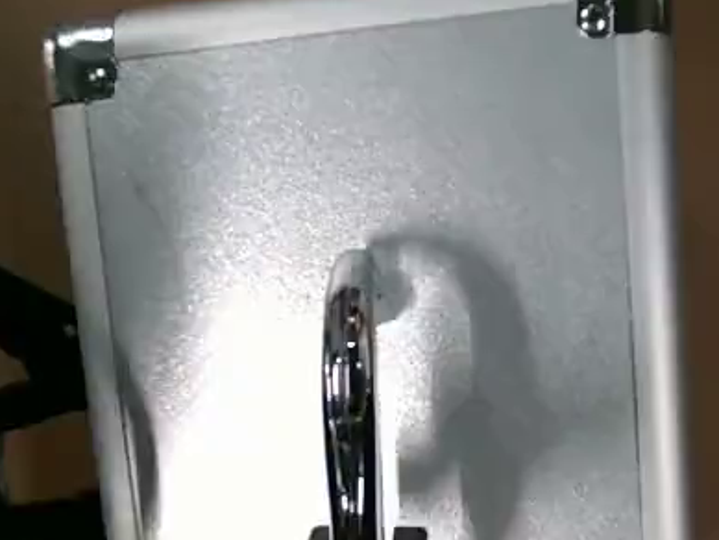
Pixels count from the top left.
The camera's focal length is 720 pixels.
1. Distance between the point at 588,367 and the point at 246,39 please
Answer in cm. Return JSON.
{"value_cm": 11.3}
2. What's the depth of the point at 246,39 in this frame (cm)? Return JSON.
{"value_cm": 17.6}
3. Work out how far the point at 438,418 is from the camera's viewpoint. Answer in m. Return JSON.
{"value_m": 0.173}
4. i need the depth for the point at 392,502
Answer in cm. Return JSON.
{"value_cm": 17.8}
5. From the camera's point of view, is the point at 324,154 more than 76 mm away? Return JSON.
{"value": true}
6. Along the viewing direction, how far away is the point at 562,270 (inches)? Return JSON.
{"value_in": 6.6}
